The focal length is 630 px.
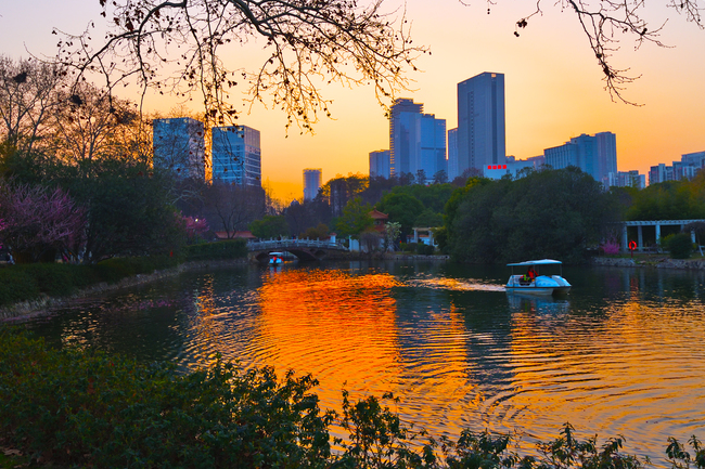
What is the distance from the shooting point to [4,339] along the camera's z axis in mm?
9557

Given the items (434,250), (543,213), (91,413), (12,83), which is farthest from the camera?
(434,250)

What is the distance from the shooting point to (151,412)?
5237mm

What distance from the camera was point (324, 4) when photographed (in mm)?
6188

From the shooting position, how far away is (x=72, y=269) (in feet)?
97.7

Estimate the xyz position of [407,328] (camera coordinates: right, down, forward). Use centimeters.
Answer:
(187, 318, 2137)

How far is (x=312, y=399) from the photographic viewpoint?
5575mm

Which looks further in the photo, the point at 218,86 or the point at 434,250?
the point at 434,250

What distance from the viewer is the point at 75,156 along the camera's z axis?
36144 millimetres

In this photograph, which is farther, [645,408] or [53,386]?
[645,408]

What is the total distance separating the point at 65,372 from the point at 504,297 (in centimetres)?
2571

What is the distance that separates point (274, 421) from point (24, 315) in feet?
70.8

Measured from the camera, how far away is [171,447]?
4.74 metres

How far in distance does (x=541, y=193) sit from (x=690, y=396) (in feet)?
143

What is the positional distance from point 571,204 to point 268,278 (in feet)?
86.8

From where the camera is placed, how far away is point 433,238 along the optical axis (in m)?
74.5

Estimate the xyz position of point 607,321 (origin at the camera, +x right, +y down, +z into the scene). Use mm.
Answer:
(8990, 3047, 21906)

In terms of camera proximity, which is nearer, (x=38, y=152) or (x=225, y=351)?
(x=225, y=351)

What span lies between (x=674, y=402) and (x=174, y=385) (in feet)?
31.8

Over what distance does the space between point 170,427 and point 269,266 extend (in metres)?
61.2

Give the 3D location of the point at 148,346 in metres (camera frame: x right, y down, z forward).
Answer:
(-5.86, 3.19, 18.50)

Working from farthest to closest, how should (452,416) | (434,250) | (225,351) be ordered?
(434,250) → (225,351) → (452,416)

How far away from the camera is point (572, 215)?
52156 millimetres
